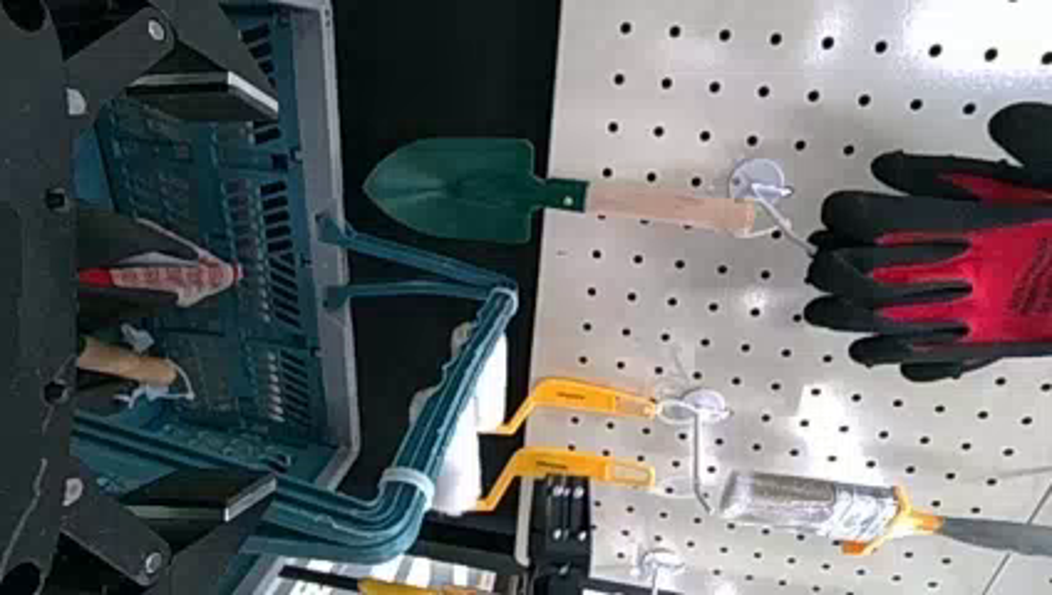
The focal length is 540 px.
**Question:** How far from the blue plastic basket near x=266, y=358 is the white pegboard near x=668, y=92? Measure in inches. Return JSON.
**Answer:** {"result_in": 12.5}

